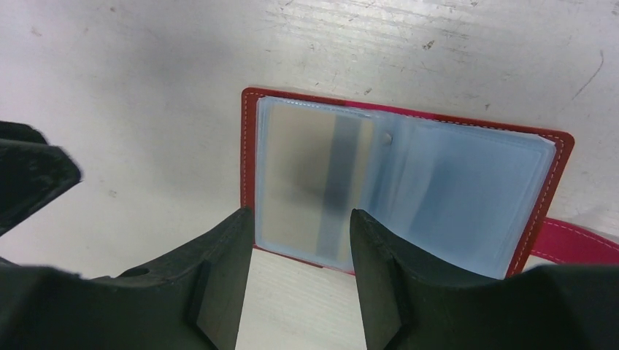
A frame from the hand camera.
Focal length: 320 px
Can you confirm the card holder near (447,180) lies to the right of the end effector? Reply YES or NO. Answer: YES
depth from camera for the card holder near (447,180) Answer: 15 centimeters
